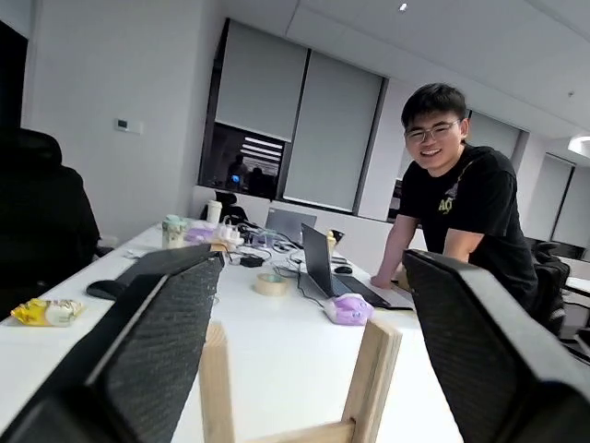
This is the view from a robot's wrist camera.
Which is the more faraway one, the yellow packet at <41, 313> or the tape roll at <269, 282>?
the tape roll

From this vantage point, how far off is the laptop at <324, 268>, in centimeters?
99.1 cm

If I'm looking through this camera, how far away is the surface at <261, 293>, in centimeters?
89.1 cm

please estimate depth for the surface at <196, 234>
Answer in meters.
1.264 m

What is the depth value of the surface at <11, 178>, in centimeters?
105.2 cm

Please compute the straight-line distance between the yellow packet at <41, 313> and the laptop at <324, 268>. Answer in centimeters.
73.1 cm

